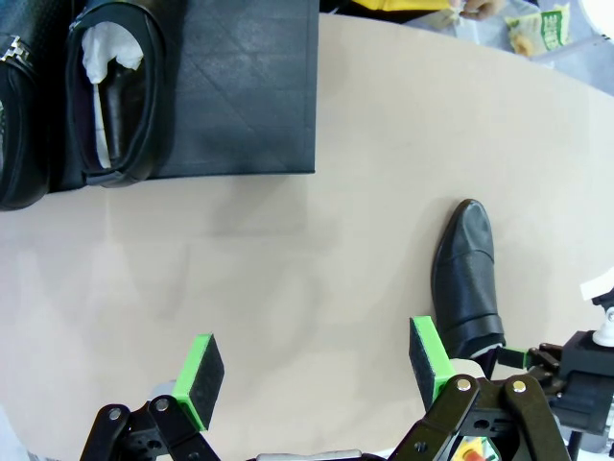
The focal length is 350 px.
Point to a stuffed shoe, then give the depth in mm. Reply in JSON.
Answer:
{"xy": [115, 95], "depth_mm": 227}

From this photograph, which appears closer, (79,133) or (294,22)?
(79,133)

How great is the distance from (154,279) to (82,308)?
0.104 meters

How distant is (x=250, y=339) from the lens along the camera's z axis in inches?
15.38

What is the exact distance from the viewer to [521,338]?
476 mm

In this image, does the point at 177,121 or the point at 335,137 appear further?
the point at 335,137

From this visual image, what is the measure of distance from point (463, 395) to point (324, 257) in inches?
12.30

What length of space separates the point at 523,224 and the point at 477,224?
4.87 inches

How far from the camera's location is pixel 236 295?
38.1cm

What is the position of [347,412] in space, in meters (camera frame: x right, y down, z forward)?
(0.053, 0.238, 0.429)

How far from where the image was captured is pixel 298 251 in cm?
38.9

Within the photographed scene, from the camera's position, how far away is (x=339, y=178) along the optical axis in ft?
1.270

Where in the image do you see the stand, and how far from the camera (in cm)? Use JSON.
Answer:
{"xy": [240, 87], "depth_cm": 27.9}

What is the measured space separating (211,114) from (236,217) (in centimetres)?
12.3

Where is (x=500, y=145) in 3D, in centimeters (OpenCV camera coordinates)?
(26.8, -12.7, 42.5)

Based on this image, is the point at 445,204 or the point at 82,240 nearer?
the point at 82,240

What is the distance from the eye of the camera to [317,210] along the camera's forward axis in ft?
1.269

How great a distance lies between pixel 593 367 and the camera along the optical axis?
21.5 centimetres

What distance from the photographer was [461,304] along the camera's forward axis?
375mm
